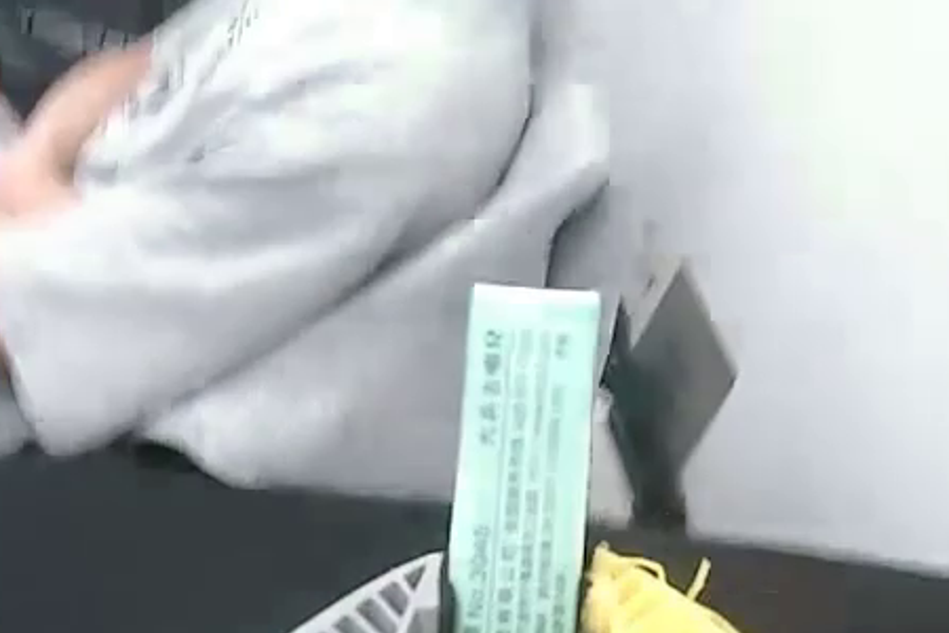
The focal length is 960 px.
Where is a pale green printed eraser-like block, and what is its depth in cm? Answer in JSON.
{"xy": [524, 511], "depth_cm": 11.8}
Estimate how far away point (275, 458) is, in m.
0.557
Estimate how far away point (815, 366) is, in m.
1.012
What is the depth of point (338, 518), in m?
0.521
